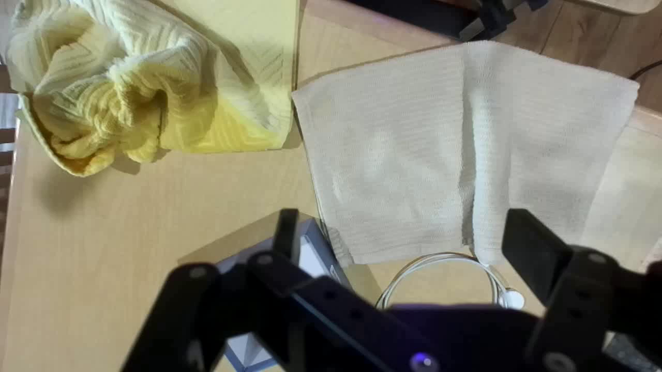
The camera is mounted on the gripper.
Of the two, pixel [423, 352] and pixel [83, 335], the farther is pixel [83, 335].
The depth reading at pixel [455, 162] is 40.3 cm.
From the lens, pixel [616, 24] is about 111.1 cm away.
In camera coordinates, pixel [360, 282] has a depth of 45.7 cm.
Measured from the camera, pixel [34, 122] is 39.2 cm away.
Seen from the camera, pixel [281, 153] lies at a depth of 42.9 cm.
